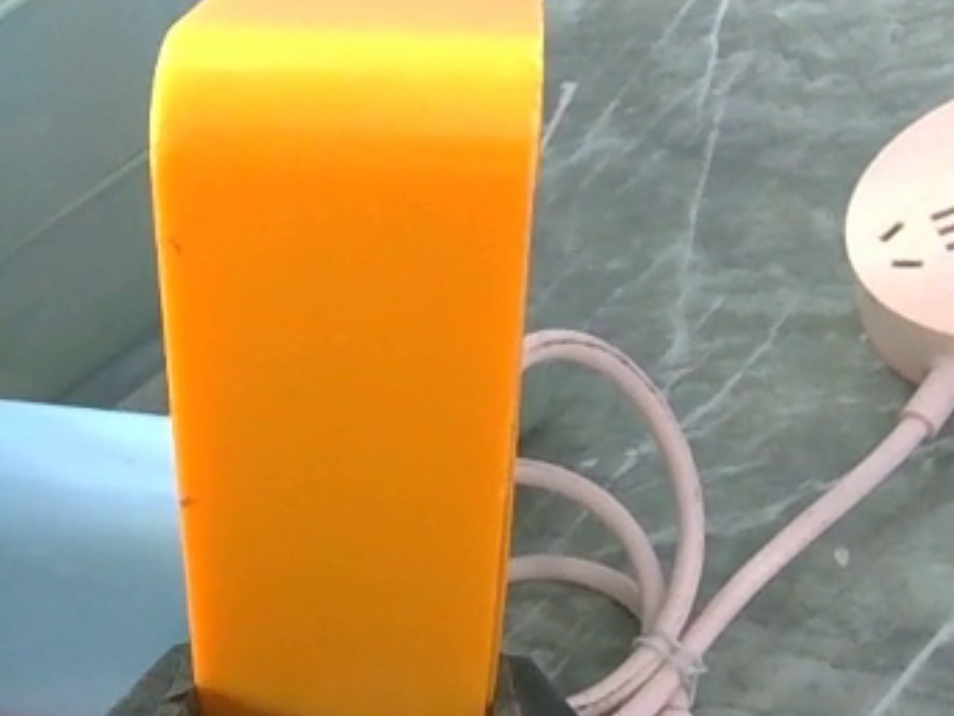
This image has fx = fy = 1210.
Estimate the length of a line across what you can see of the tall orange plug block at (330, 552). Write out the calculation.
Real size ≈ 3.0 cm
Endpoints: (185, 543), (504, 564)
Size in the image = √((504 − 185)² + (564 − 543)²) = 320 px
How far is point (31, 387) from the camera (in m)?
0.302
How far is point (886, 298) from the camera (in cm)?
32.1
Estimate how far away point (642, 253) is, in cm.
41.2
